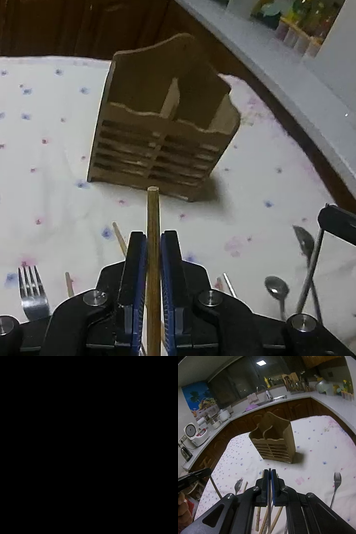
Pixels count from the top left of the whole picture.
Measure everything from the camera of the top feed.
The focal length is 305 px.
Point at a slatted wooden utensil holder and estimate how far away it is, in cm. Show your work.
Pixel: (164, 135)
Opposite edges: (101, 100), (239, 127)
Size in the image = √((239 - 101)² + (127 - 100)²) = 141 px
Actual size ≈ 14.7 cm
Distance = focal length · actual size / size in the image = 305 · 14.7 / 141 = 31.8 cm
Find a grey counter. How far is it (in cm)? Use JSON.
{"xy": [288, 76], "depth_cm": 75.2}
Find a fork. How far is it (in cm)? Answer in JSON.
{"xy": [31, 291], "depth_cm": 25.0}
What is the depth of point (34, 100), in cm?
44.2
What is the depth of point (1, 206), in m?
0.303
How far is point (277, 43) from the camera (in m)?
1.021
